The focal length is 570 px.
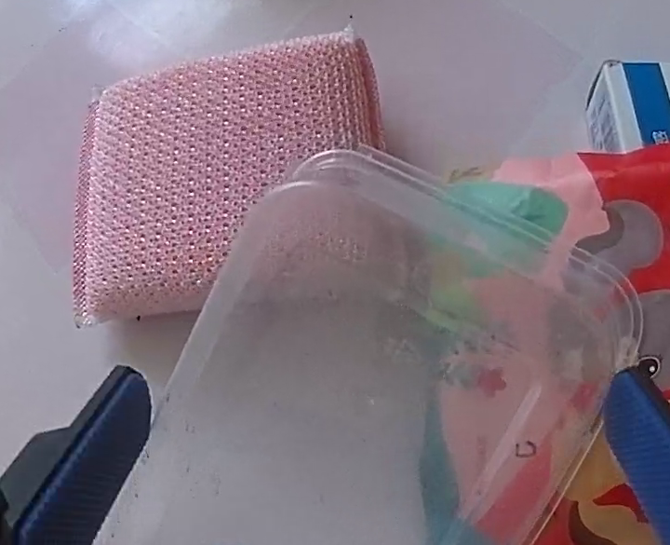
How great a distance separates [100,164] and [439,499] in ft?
0.49

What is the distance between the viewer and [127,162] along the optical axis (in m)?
0.17

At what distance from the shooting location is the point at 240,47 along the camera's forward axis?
21.1 cm

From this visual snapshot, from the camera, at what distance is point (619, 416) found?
10.3 cm

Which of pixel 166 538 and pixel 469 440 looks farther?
pixel 166 538

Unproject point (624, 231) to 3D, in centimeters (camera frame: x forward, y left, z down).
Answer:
(13.7, -7.6, -1.0)

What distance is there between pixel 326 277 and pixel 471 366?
0.05 meters

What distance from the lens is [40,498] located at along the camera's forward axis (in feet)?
0.25

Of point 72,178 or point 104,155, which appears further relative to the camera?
point 72,178

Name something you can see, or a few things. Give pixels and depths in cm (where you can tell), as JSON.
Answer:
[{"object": "blue-white carton", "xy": [663, 104], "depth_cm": 14.9}, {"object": "pink sponge", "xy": [221, 170], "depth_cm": 16.8}, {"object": "clear plastic container", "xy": [361, 413]}]

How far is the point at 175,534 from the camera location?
6.74 inches

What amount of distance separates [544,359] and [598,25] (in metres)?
0.14

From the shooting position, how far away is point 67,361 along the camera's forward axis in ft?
0.62

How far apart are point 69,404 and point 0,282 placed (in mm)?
59

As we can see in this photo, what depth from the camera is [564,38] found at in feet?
0.64

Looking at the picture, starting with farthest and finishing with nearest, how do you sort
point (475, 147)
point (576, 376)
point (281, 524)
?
point (475, 147) > point (281, 524) > point (576, 376)

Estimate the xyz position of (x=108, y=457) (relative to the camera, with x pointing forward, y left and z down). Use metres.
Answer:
(0.095, 0.041, 0.034)

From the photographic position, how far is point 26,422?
0.611 ft
